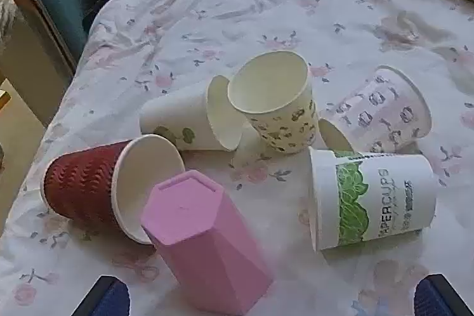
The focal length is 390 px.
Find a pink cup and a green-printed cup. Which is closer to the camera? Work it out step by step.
Pink cup: pixel (193, 222), depth ≈ 20.8 cm
Green-printed cup: pixel (362, 196), depth ≈ 23.5 cm
Depths: 20.8 < 23.5
Closer: pink cup
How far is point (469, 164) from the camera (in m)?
0.295
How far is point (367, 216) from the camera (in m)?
0.237
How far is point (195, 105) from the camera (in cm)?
32.4
